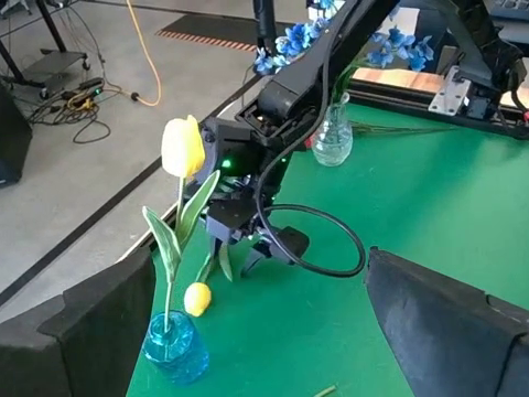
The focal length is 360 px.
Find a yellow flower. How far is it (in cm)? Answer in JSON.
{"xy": [181, 143], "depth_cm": 27.6}
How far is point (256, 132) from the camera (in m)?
0.422
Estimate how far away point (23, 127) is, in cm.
258.9
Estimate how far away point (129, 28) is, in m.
3.940
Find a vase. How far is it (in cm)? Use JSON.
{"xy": [174, 349], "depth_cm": 39.4}
